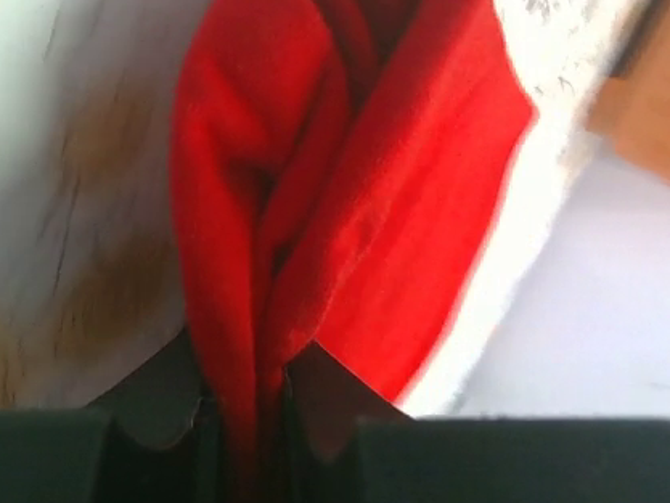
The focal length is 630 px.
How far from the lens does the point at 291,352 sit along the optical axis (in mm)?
103

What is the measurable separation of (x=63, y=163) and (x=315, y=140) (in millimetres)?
48

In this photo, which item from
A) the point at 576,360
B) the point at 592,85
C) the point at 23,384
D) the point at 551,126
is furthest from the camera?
the point at 576,360

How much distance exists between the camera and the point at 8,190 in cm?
8.6

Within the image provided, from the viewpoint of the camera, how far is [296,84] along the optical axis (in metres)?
0.111

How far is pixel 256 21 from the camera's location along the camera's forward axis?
0.337 feet

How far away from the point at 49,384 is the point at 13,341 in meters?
0.018

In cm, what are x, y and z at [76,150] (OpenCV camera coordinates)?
(-4.0, -1.6, 9.3)

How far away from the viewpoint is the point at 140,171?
10.9 centimetres

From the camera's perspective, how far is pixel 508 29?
0.823 ft

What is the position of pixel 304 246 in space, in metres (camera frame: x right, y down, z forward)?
(-0.006, -0.001, 0.120)

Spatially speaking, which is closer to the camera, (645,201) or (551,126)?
(551,126)

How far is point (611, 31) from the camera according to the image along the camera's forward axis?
0.457 metres

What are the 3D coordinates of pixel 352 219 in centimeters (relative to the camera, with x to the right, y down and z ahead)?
(0.3, -0.6, 12.2)

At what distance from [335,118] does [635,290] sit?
71.3 cm

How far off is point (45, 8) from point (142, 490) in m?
0.063

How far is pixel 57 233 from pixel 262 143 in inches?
1.54

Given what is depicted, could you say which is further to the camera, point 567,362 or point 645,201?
point 567,362

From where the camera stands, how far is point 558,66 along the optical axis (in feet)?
1.200

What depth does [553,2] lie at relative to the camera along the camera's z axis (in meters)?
0.287

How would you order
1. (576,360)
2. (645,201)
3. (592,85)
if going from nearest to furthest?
(592,85), (645,201), (576,360)

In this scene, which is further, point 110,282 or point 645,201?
point 645,201
